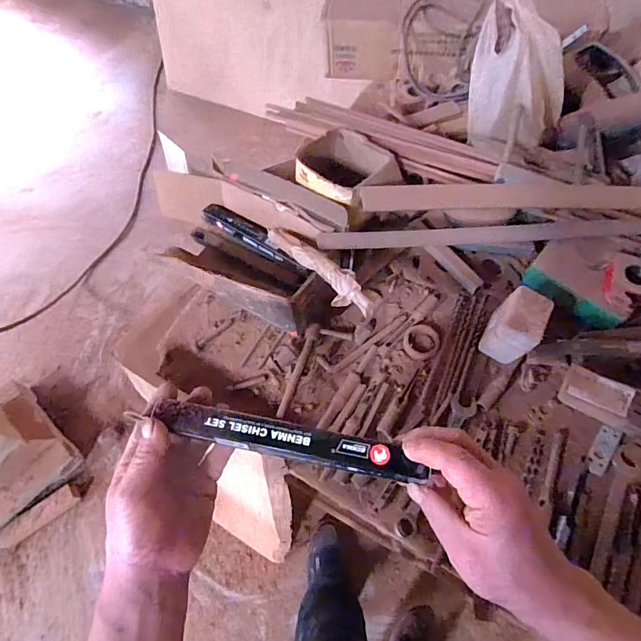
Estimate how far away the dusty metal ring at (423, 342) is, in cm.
64.3
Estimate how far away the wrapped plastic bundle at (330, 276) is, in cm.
58.9
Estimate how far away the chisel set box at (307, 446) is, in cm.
32.9
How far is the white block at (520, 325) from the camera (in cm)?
59.9
